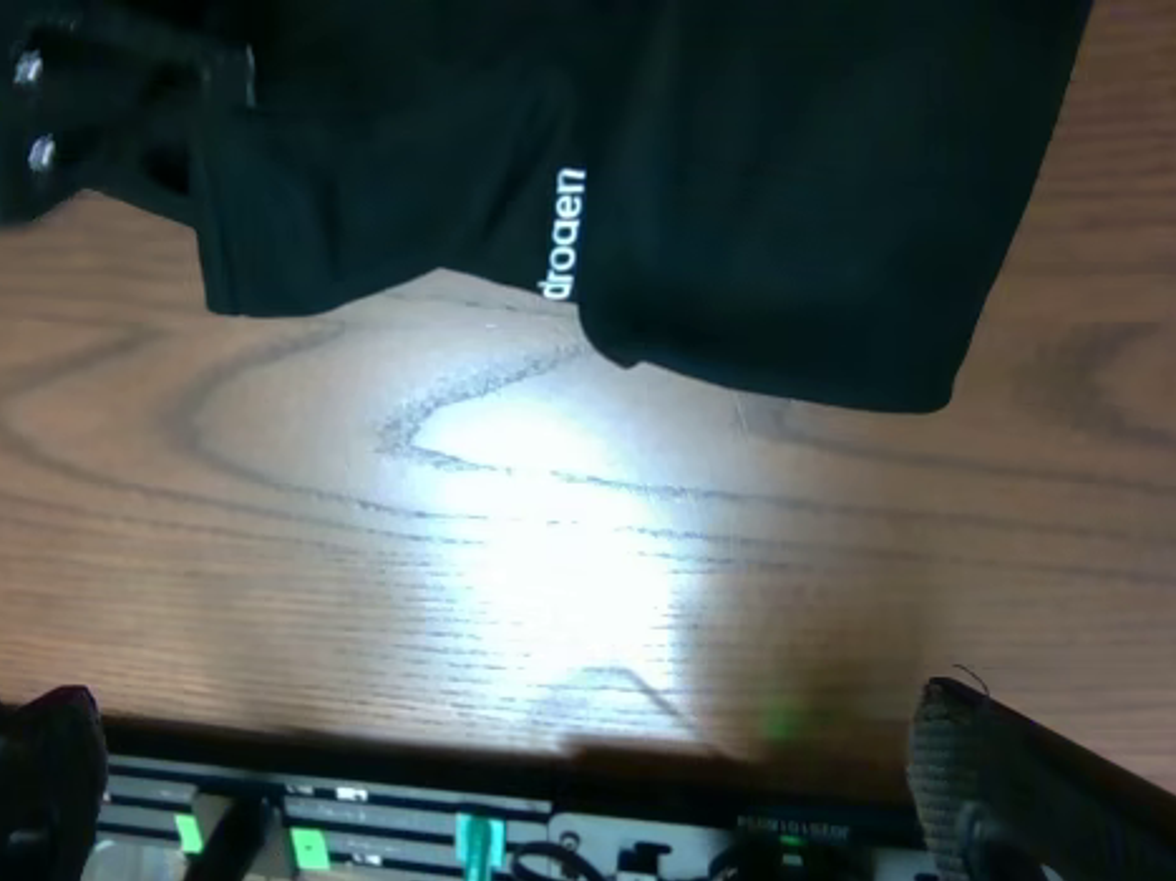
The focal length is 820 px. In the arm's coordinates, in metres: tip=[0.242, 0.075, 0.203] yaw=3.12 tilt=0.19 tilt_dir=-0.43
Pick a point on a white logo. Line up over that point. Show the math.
White logo: at (570, 177)
Where the gripper would land: (604, 345)
Error right in the picture ≈ -0.014 m
Error up in the picture ≈ 0.056 m
Picture right, in the arm's axes = (cos(yaw), sin(yaw)) = (cos(3.12), sin(3.12)) = (-1.000, 0.022)
Picture up, in the arm's axes = (-sin(yaw), cos(yaw)) = (-0.022, -1.000)
Move = error right · picture right + error up · picture up = -0.014 · (-1.000, 0.022) + 0.056 · (-0.022, -1.000) = (0.013, -0.056) m
Target = tip + move = (0.242, 0.075) + (0.013, -0.056) = (0.255, 0.019) m
Distance to move = √(0.013² + (-0.056)²) = 0.057 m
Lined up already (within 0.02 m)? 0.057 ≥ 0.02, so no
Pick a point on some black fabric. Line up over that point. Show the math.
Black fabric: at (784, 147)
Where the gripper would land: (604, 345)
Error right in the picture ≈ 0.053 m
Error up in the picture ≈ 0.066 m
Picture right, in the arm's axes = (cos(yaw), sin(yaw)) = (cos(3.12), sin(3.12)) = (-1.000, 0.022)
Picture up, in the arm's axes = (-sin(yaw), cos(yaw)) = (-0.022, -1.000)
Move = error right · picture right + error up · picture up = 0.053 · (-1.000, 0.022) + 0.066 · (-0.022, -1.000) = (-0.054, -0.065) m
Target = tip + move = (0.242, 0.075) + (-0.054, -0.065) = (0.188, 0.010) m
Distance to move = √((-0.054)² + (-0.065)²) = 0.085 m
Lined up already (within 0.02 m)? 0.085 ≥ 0.02, so no
